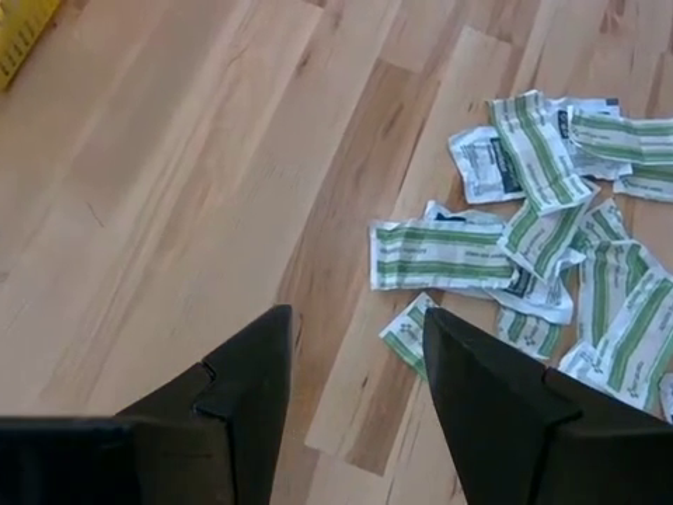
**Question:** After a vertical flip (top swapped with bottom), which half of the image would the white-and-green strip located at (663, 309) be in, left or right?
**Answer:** right

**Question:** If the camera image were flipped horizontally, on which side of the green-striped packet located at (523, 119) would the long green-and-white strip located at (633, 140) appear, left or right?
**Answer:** left

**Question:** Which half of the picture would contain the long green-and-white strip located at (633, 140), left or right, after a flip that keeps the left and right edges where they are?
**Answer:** right

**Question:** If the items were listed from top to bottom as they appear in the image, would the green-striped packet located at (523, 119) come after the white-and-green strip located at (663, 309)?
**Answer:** no

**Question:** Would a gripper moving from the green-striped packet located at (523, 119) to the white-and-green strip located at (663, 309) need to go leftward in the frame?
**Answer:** no

